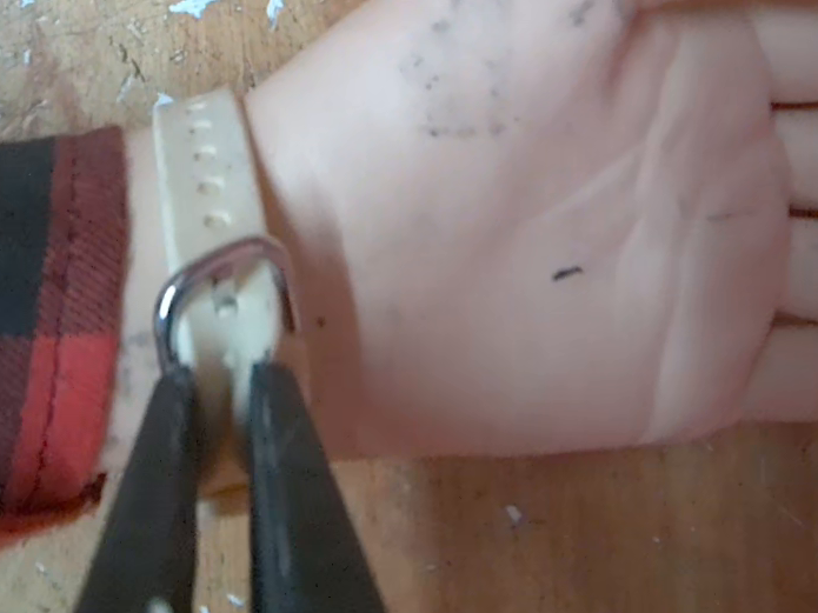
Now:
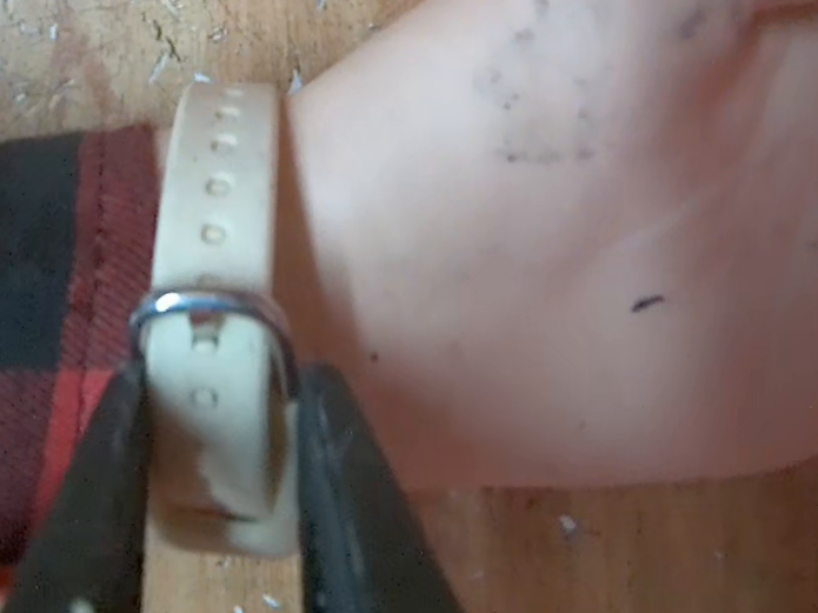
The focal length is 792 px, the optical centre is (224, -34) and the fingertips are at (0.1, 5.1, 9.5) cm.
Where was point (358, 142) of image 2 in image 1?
[302, 127]
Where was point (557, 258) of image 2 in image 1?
[480, 227]
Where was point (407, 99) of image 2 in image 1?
[343, 86]
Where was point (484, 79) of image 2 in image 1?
[407, 64]
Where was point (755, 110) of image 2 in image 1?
[652, 96]
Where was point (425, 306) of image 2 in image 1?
[365, 273]
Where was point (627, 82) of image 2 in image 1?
[530, 64]
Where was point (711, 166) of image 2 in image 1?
[615, 146]
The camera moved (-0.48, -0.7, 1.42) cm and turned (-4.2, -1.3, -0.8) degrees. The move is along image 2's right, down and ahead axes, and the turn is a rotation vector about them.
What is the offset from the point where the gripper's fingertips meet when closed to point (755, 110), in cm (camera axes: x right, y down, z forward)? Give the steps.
Same point in image 1: (652, 96)
Lens distortion: small
Corrected for the turn = (652, 96) rotated by (4.2, 1.3, 0.8) degrees = (670, 44)
Disparity in x = 670 - 755 = -85 px
Pixels from centre = 670 - 224 = 446 px
Depth = (focal length * move right - pixels from centre * move ahead) / disparity = (792 * (-0.48) - 446 * 1.42) / (-85) = (-380.16 - 633.32) / (-85) = -1013.48 / (-85) = 11.9 cm
Right of the camera ~ 8.0 cm
Down from the camera ~ 2.0 cm
Offset = (right, down, depth) - fingertips = (8.0, 2.0, 11.9) - (0.1, 5.1, 9.5) = (7.9, -3.1, 2.4) cm
Would the fingertips close on that exact spot? no
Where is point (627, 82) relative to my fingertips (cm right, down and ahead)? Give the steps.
Same point in image 1: (530, 64)
Lens distortion: small
Corrected for the turn = (530, 64) rotated by (4.2, 1.3, 0.8) degrees = (548, 10)
Disparity in x = 548 - 627 = -79 px
Pixels from centre = 548 - 224 = 324 px
Depth = (focal length * move right - pixels from centre * move ahead) / disparity = (792 * (-0.48) - 324 * 1.42) / (-79) = (-380.16 - 460.08) / (-79) = -840.24 / (-79) = 10.6 cm
Right of the camera = (x - centre x) * depth / focal length = (627 - 224) * 10.6 / 792 = 5.4 cm
Down from the camera = (y - centre y) * depth / focal length = (82 - (-34)) * 10.6 / 792 = 1.6 cm
Offset = (right, down, depth) - fingertips = (5.4, 1.6, 10.6) - (0.1, 5.1, 9.5) = (5.3, -3.5, 1.1) cm
Would the fingertips close on that exact spot? no
